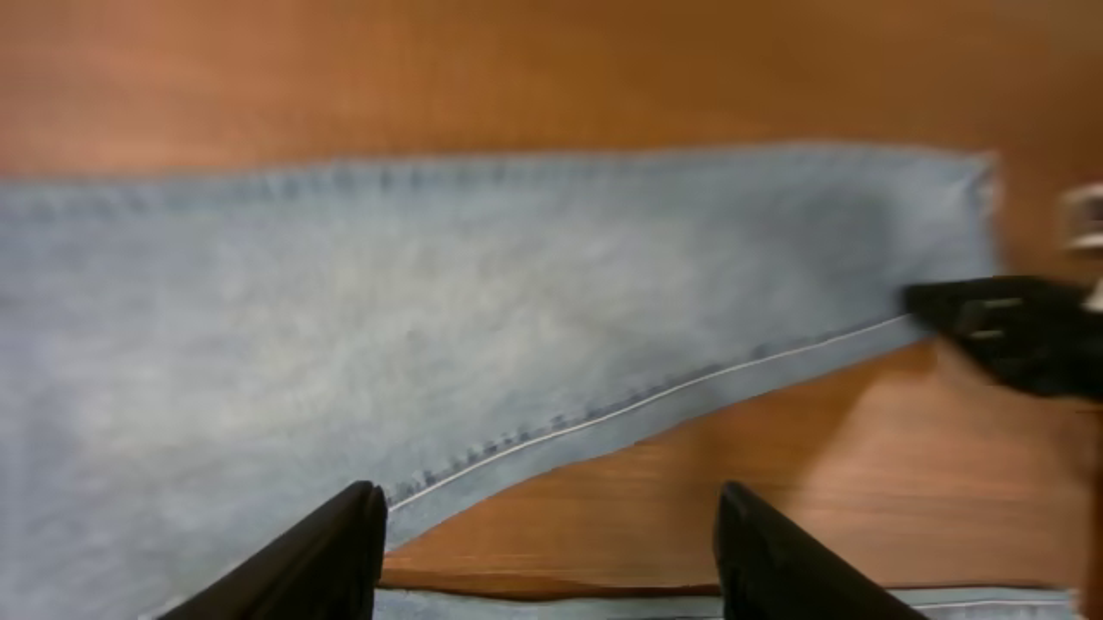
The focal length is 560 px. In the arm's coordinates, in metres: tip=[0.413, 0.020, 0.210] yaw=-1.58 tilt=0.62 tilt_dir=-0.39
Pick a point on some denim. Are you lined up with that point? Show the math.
Denim: pixel (423, 326)
Where the gripper would land if it went straight down: (447, 415)
Offset right in the picture ≈ -0.014 m
Offset up in the picture ≈ 0.049 m
Picture right, in the arm's axes = (cos(yaw), sin(yaw)) = (cos(-1.58), sin(-1.58)) = (-0.009, -1.000)
Picture up, in the arm's axes = (-sin(yaw), cos(yaw)) = (1.000, -0.009)
Move = offset right × picture right + offset up × picture up = -0.014 × (-0.009, -1.000) + 0.049 × (1.000, -0.009) = (0.049, 0.014) m
New position = tip + move = (0.413, 0.020) + (0.049, 0.014) = (0.462, 0.034) m
Distance to move = √(0.049² + 0.014²) = 0.051 m
Lined up (within 0.02 m)? 0.051 ≥ 0.02, so no
